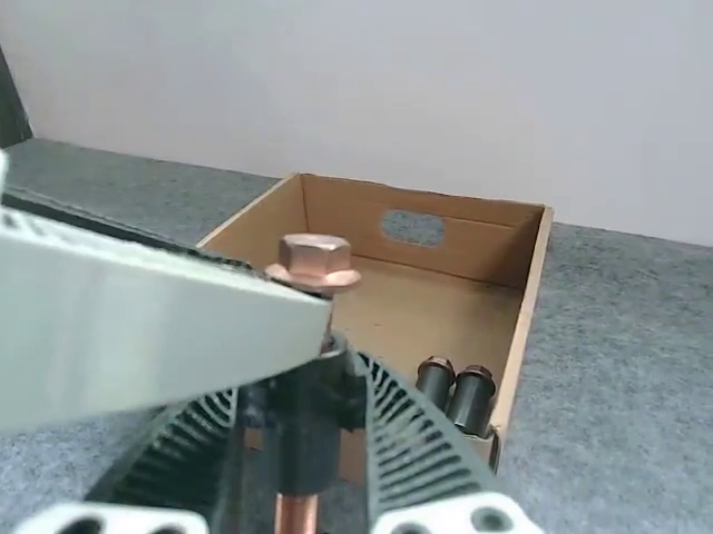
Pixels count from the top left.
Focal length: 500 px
(1) Camera-to-surface at 627,67 range? I need it in centimeters.
Solution: Roughly 35.7 centimetres.
(2) Under 7 centimetres from the camera, the black sleeve located at 299,415?
Solution: No
(3) I'd like to know which is nearer the camera: the surface at 576,122 or the surface at 368,129.
Solution: Closer: the surface at 576,122
(4) Along the viewing direction, how far away is the surface at 420,480? I need it in centimeters.
Solution: I'd say 8.2 centimetres.
(5) Need to know the nearer one: the surface at 498,134 or the surface at 118,72.
Solution: That's the surface at 498,134.
(6) does the camera sit more than 70 centimetres from the surface at 635,366
Solution: No
(7) Find the real distance, not the image one, between the black sleeve located at 299,415 and the surface at 635,366. I need it in centimeters.
Solution: Around 25.2 centimetres, point to point.
